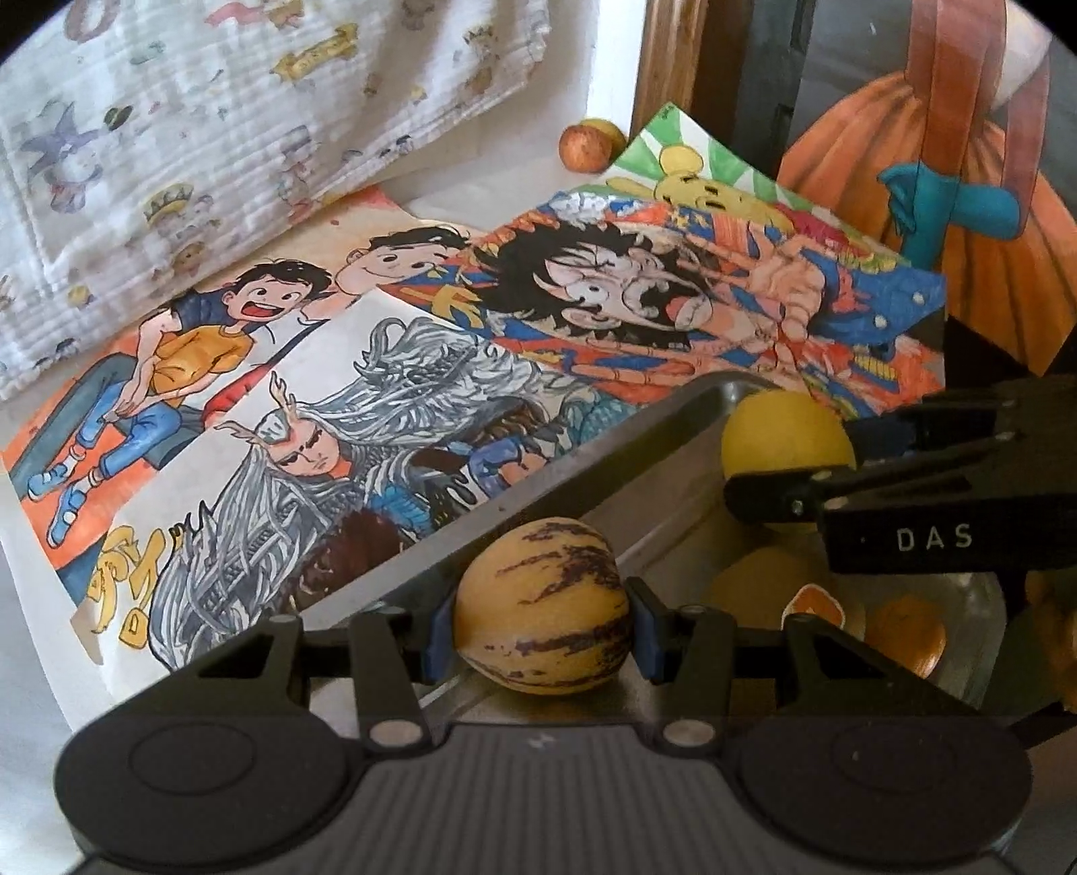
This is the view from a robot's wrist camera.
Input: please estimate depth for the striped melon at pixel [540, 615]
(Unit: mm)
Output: Approximately 124 millimeters.
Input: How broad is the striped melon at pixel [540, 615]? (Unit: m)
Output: My estimate is 0.048 meters.
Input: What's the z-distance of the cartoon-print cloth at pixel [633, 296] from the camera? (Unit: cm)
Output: Roughly 32.6 centimeters.
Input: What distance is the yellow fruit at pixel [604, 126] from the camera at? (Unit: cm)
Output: 52.4 centimeters, roughly.
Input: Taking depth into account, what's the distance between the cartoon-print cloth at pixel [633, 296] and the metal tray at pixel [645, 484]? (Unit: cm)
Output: Looks like 17.0 centimeters.
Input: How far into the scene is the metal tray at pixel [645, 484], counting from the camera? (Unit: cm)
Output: 21.2 centimeters.
